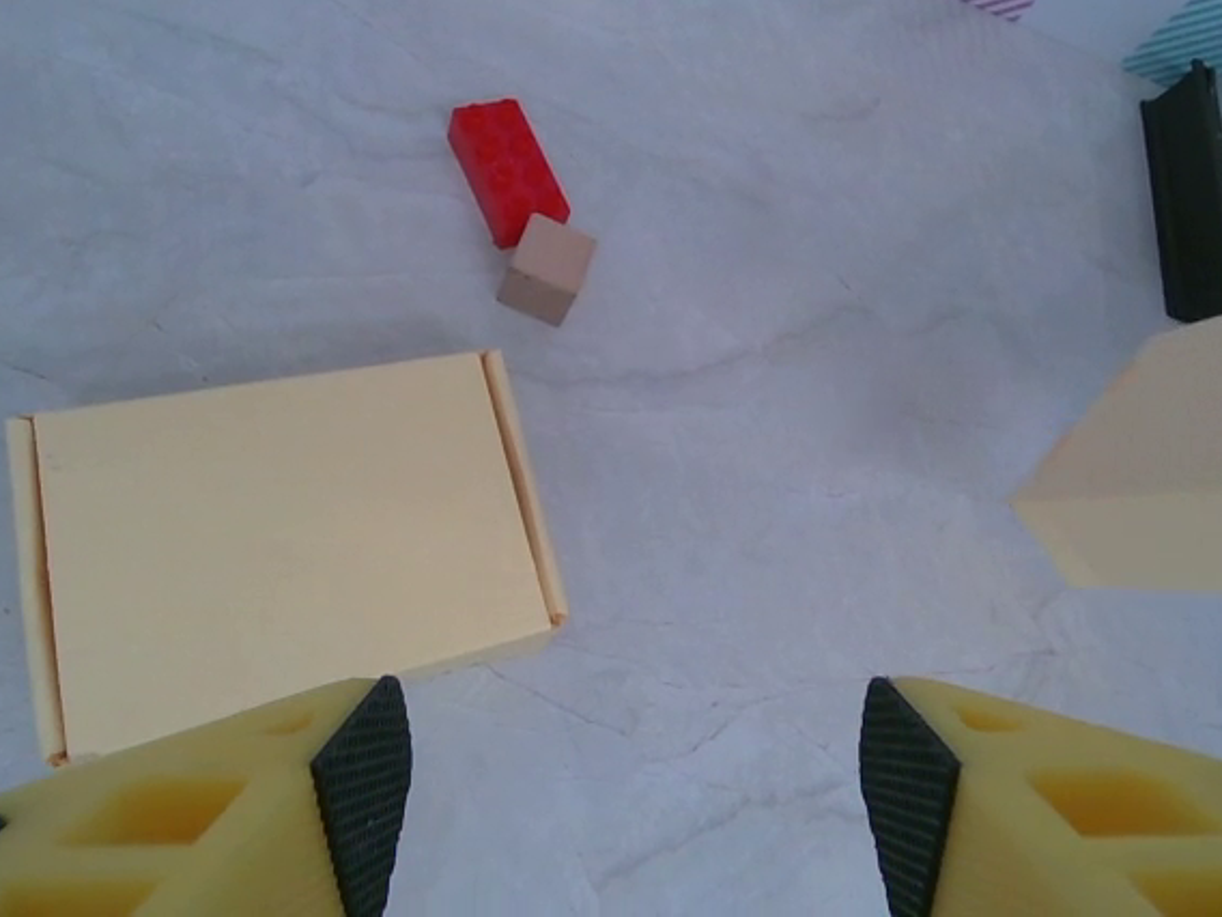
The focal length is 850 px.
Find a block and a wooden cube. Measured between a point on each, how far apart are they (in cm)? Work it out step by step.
Block: at (493, 140), depth: about 36.9 cm
Wooden cube: at (549, 261), depth: about 34.5 cm
Gap in the image plane: about 6.3 cm
Depth gap = 36.9 - 34.5 = 2.4 cm
Total distance = sqrt(gap in the image plane^2 + depth gap^2) = sqrt(6.3^2 + 2.4^2) = 6.7 cm
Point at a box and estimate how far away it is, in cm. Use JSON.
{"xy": [235, 549], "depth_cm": 25.6}
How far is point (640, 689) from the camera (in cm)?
32.2
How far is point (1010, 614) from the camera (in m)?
0.389
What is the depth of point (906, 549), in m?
0.385
